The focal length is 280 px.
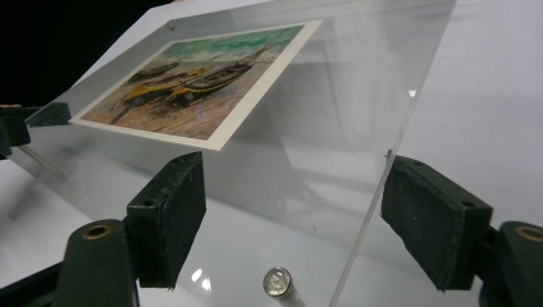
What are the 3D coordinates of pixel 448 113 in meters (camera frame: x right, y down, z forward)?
(0.096, -0.022, 0.149)

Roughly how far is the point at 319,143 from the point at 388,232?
0.068 meters

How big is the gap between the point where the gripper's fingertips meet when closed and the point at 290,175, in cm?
5.8

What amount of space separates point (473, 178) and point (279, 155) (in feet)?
0.341

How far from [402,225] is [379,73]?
0.133 metres

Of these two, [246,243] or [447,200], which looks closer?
[447,200]

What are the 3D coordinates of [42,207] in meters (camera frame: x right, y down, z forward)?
(-0.229, 0.055, 0.277)

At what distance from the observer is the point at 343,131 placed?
0.567ft

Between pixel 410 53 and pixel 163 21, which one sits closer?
pixel 410 53

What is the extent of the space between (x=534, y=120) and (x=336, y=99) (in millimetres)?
102

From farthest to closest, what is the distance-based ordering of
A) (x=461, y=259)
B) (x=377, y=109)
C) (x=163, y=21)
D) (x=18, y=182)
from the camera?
(x=163, y=21) > (x=18, y=182) > (x=377, y=109) > (x=461, y=259)

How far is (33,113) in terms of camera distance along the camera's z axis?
288 mm

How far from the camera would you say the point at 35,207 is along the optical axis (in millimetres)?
283

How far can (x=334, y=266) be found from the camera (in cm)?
12.9

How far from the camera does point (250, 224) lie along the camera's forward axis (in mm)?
162

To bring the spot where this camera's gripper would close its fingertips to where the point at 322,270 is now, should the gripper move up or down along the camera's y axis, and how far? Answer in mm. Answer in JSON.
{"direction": "down", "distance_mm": 49}

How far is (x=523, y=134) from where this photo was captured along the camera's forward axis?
12.7 centimetres

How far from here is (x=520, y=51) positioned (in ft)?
0.497

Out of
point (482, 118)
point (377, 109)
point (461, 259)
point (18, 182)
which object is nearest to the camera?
point (461, 259)

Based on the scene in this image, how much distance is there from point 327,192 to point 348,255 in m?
0.036

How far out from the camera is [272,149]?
19.0 cm

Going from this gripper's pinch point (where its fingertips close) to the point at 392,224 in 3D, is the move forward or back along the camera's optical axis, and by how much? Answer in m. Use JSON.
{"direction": "back", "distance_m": 0.022}

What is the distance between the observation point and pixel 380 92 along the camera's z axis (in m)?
0.178

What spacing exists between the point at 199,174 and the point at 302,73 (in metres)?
0.155

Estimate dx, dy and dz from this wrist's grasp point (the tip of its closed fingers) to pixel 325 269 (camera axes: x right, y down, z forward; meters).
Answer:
(0.017, 0.048, 0.018)

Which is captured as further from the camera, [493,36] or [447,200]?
[493,36]

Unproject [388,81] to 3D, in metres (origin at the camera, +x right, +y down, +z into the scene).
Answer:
(0.077, -0.047, 0.181)
